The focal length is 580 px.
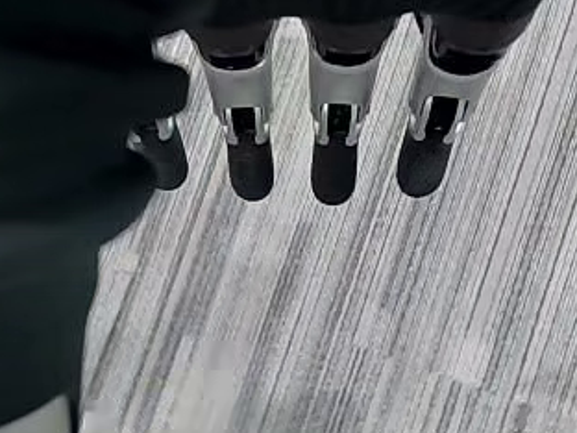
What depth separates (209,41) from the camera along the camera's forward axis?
0.418 feet

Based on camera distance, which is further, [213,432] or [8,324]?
[213,432]

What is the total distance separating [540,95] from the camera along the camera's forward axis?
644 millimetres

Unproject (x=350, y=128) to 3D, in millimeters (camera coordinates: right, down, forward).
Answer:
(19, -26, 187)

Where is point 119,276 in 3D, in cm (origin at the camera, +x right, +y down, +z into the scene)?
(-21.7, 7.8, 74.6)

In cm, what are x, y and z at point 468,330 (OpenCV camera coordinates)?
(18.7, 11.8, 59.1)

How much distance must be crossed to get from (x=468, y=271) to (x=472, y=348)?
0.082 meters

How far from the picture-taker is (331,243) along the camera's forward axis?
664 millimetres

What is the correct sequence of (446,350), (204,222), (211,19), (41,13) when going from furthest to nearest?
(204,222)
(446,350)
(211,19)
(41,13)

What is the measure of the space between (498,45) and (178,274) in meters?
0.631

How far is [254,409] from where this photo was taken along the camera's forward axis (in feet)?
2.091

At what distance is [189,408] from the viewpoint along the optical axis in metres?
0.664

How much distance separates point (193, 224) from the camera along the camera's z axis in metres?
0.730

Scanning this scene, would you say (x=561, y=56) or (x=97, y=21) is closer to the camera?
(x=97, y=21)

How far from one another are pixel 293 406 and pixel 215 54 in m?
0.546

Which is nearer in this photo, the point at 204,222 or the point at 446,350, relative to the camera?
the point at 446,350

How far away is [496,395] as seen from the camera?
0.565 m

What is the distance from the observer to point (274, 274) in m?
0.675

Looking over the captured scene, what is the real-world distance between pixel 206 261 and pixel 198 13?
0.650 metres

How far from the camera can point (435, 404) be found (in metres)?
0.580

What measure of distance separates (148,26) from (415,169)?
4.97 inches

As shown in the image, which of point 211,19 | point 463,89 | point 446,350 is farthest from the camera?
point 446,350

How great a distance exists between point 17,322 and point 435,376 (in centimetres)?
57.9
